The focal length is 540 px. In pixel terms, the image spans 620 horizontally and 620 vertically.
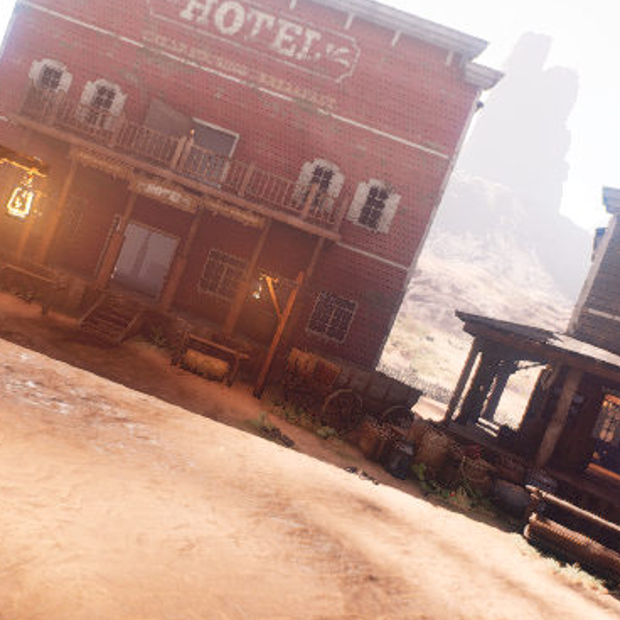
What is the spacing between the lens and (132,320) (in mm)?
14295

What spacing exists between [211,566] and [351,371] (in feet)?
26.4

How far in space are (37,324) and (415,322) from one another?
1671 inches

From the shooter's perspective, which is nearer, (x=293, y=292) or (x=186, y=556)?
(x=186, y=556)

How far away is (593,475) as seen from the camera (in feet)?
52.3

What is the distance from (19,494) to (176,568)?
1637 millimetres

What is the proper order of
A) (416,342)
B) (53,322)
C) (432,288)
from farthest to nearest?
1. (432,288)
2. (416,342)
3. (53,322)

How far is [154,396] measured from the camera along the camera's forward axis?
9.91 meters

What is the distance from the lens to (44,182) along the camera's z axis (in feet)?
47.3

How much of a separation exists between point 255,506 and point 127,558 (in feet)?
8.07

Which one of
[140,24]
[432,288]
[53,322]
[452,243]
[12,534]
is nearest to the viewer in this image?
[12,534]

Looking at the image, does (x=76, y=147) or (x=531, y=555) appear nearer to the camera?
(x=531, y=555)

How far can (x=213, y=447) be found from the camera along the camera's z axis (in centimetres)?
845

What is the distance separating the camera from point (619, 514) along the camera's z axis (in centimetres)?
1204

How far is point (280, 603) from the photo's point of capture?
491 cm

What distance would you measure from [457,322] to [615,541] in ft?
142

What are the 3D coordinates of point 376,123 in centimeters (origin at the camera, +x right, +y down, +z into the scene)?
(218, -635, 1859)

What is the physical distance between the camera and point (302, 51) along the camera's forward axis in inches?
723

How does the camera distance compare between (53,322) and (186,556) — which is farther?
(53,322)

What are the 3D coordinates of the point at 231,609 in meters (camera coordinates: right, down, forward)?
(-0.68, 2.51, 4.51)

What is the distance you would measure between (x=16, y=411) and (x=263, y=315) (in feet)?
35.6

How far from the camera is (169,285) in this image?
15.5 meters

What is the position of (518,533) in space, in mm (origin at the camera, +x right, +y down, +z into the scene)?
(3859, 4202, 10658)
